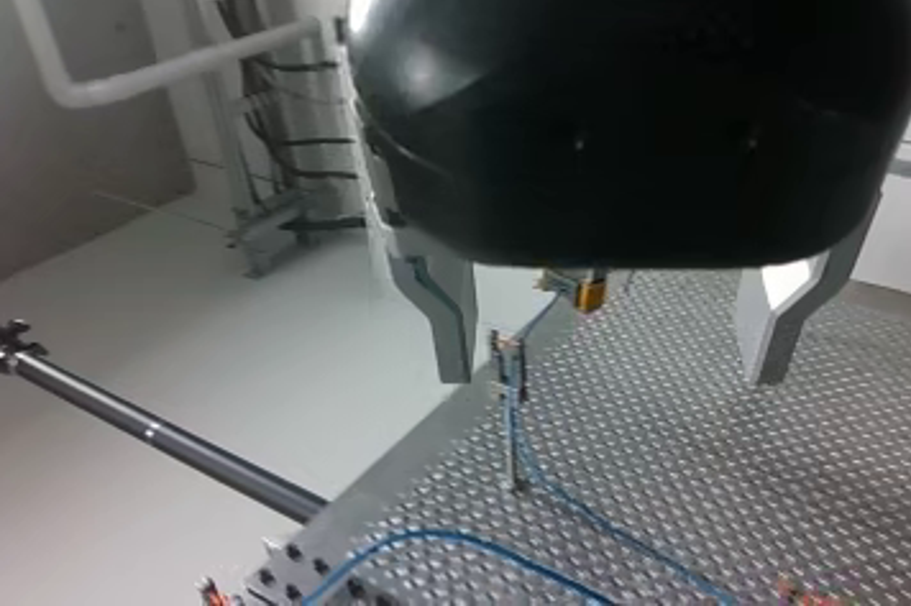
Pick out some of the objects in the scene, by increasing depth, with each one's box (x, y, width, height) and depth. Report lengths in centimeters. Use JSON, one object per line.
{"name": "blue cable", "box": [504, 302, 233, 304], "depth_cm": 67.5}
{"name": "black metal tube", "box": [13, 353, 315, 171], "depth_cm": 73.9}

